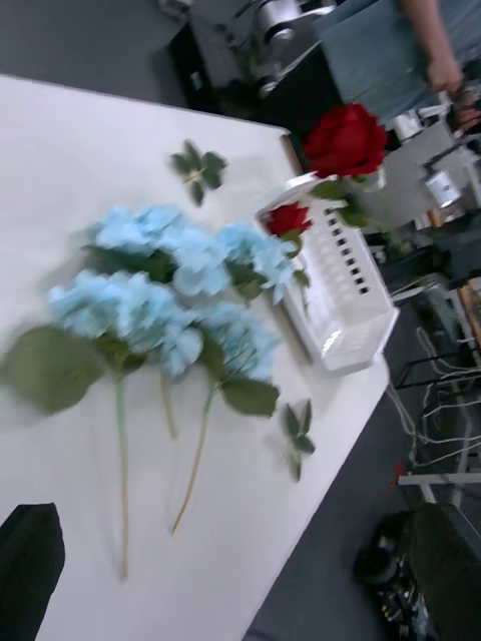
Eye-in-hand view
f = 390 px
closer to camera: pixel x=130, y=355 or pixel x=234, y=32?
Pixel x=130, y=355.
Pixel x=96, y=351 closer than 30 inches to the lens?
Yes.
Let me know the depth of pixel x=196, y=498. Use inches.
19.1 inches.
